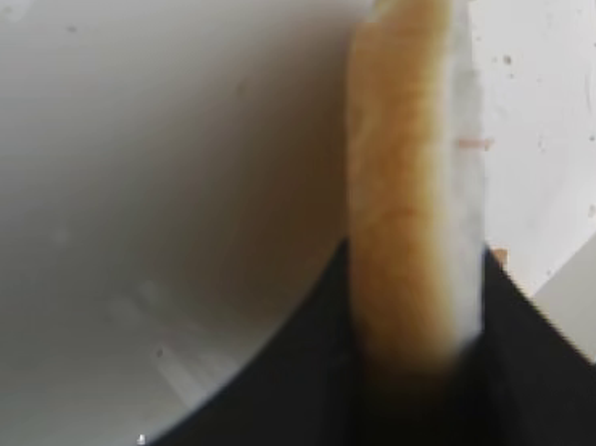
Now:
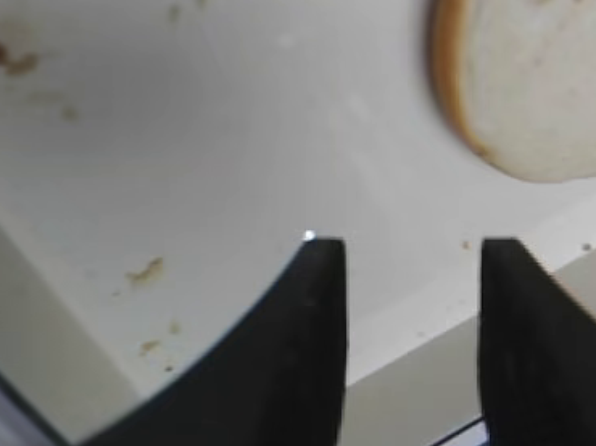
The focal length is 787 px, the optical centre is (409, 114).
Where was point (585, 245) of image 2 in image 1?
hidden
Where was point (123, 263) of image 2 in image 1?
out of view
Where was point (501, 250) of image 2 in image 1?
on the gripper
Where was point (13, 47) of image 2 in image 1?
out of view
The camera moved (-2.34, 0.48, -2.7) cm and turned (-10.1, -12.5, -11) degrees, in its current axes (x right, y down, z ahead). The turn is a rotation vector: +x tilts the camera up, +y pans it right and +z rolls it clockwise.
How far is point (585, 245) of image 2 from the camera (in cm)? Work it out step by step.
In image 1: hidden, so can't triangulate
Depth by eye ~ 24.2 cm
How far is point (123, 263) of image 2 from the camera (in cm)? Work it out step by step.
In image 1: out of view, so can't triangulate
Depth by eye ~ 17.6 cm
